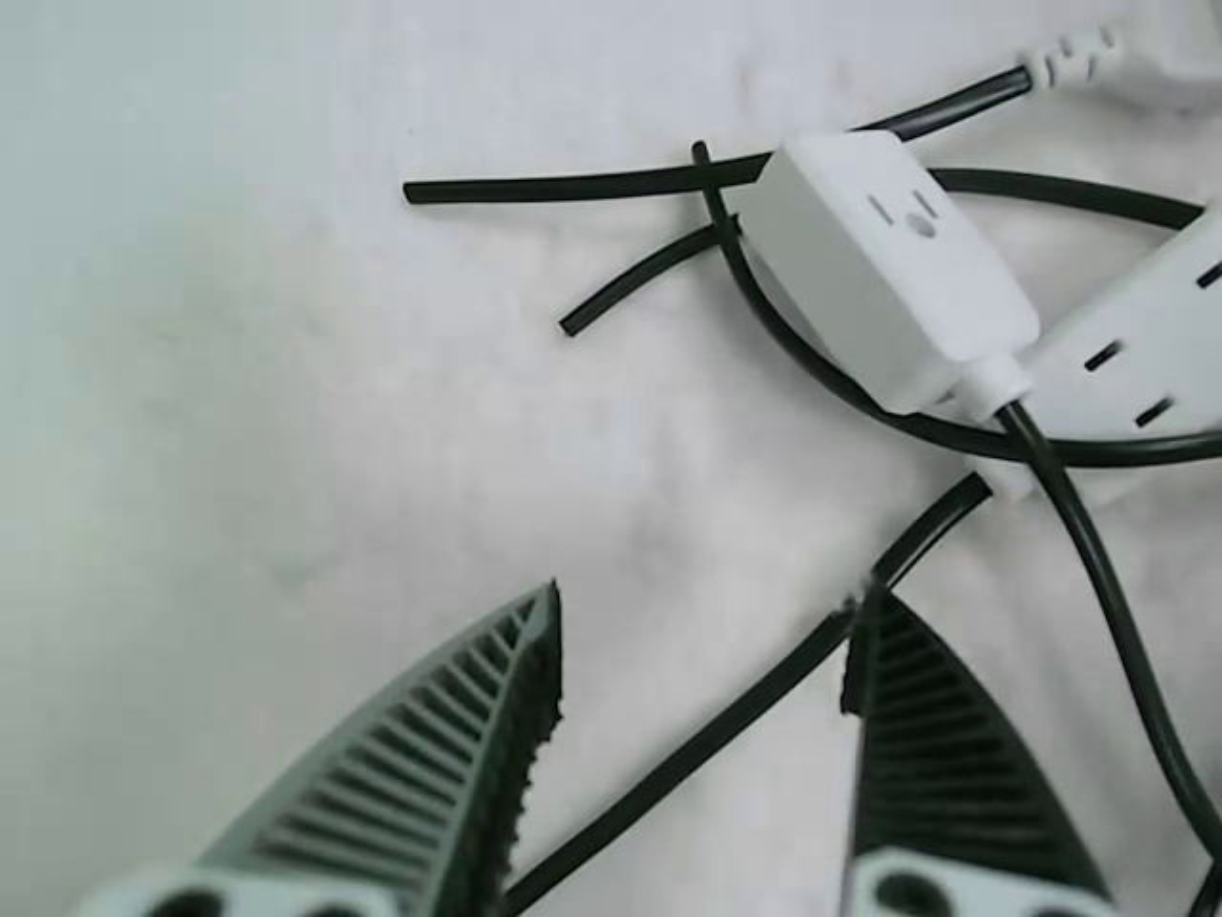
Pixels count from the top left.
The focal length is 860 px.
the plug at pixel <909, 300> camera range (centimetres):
13.2
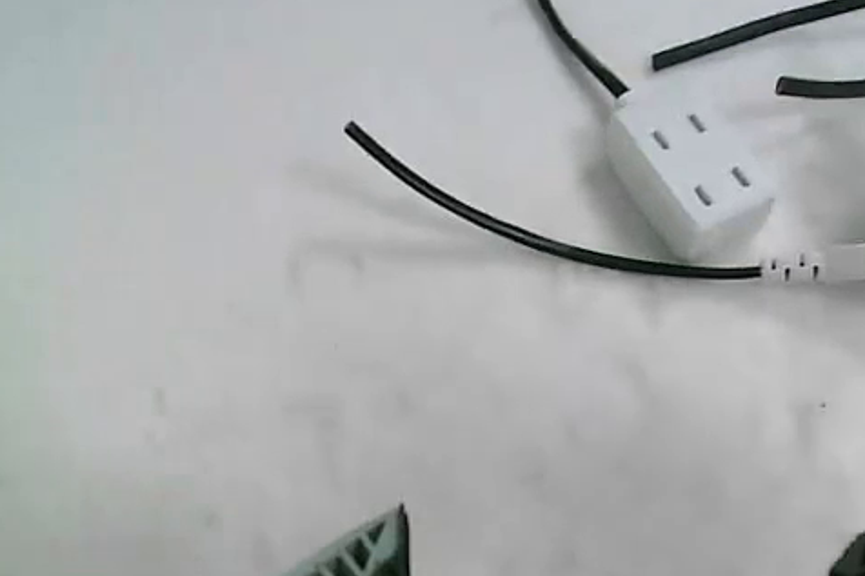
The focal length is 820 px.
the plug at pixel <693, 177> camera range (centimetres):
22.8
